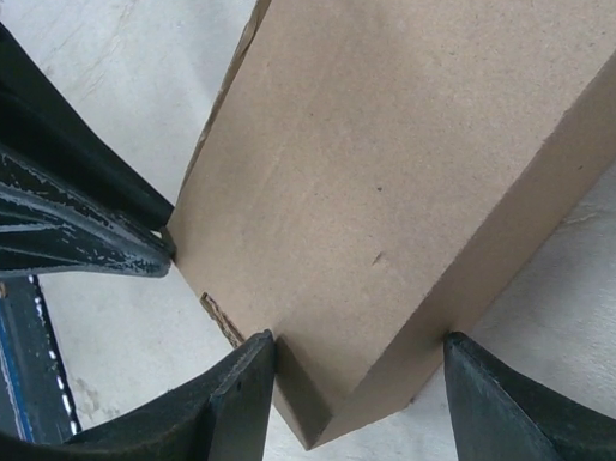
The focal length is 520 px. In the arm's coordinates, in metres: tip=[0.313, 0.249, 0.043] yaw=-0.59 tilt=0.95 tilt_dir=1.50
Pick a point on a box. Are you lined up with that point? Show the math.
Box: at (452, 78)
Going straight down, the gripper lands at: (361, 330)
Offset right in the picture ≈ 0.035 m
Offset up in the picture ≈ 0.062 m
Picture right, in the arm's axes = (cos(yaw), sin(yaw)) = (cos(-0.59), sin(-0.59)) = (0.831, -0.556)
Picture up, in the arm's axes = (-sin(yaw), cos(yaw)) = (0.556, 0.831)
Move = offset right · picture right + offset up · picture up = 0.035 · (0.831, -0.556) + 0.062 · (0.556, 0.831) = (0.064, 0.032) m
Goal = tip + move = (0.313, 0.249) + (0.064, 0.032) = (0.377, 0.281) m
Distance to move = √(0.064² + 0.032²) = 0.072 m
Lined up (within 0.02 m)? 0.072 ≥ 0.02, so no
